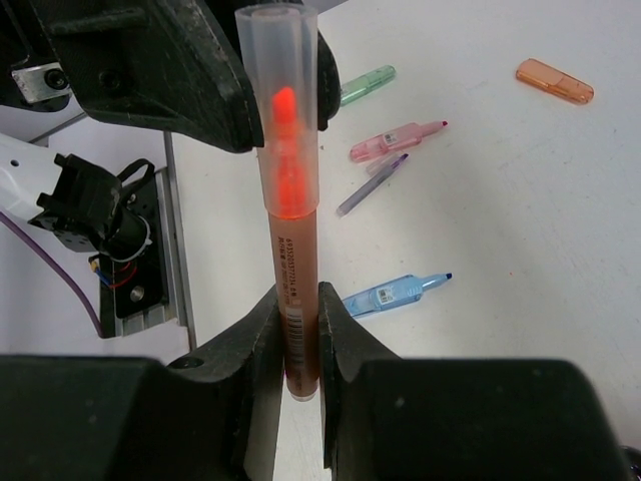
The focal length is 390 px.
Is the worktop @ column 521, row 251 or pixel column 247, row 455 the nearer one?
pixel column 247, row 455

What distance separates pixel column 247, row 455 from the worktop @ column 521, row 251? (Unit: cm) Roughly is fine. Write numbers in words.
thirty-seven centimetres

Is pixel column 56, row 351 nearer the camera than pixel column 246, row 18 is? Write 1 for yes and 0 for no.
0

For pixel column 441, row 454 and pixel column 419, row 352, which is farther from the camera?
pixel column 419, row 352

